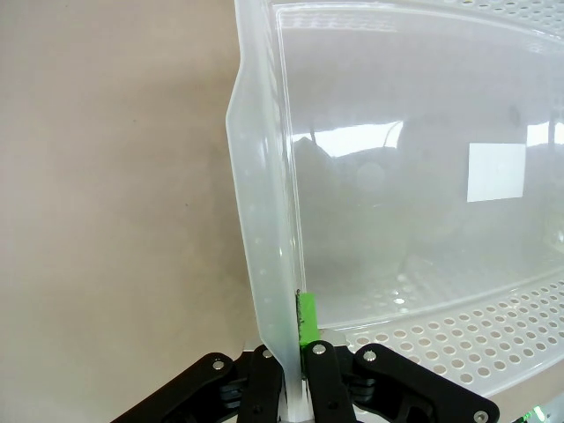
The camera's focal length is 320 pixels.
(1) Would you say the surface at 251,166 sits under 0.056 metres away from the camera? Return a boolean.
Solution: False
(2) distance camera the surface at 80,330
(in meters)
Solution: 0.191 metres
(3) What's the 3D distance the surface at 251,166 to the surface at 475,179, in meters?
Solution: 0.144 metres
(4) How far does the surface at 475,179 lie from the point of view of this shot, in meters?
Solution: 0.161 metres
